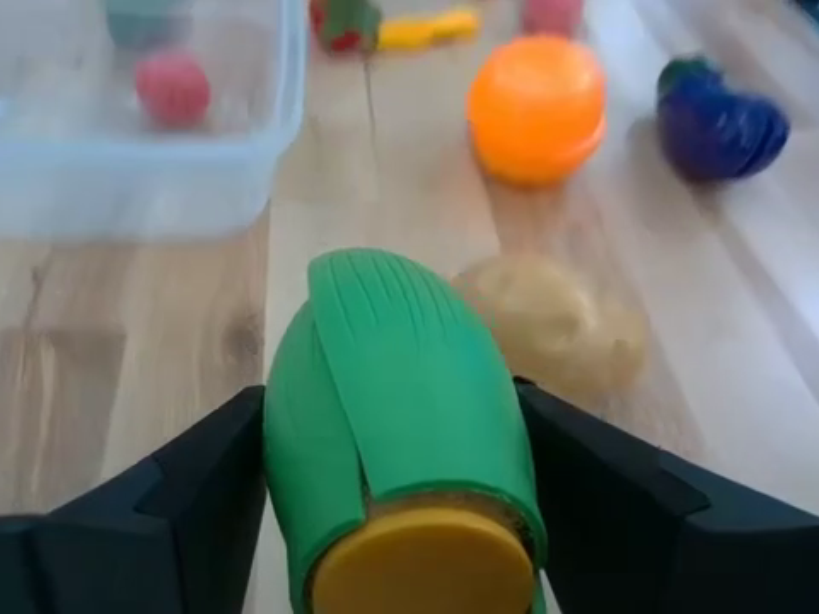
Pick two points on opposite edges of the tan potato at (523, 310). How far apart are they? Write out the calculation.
Physical size ≈ 5.5 cm
Edge pixels: (464, 273), (633, 379)
Size in the image = sqrt((633 - 464)^2 + (379 - 273)^2) = 199 px
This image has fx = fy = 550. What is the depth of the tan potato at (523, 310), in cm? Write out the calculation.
Depth = focal length * physical size / size in the image = 550 * 5.5 / 199 = 15.2 cm
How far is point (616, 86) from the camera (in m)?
0.280
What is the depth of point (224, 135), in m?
0.239
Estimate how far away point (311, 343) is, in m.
0.091
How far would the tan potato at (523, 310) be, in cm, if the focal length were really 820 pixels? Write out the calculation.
Depth = focal length * physical size / size in the image = 820 * 5.5 / 199 = 22.7 cm
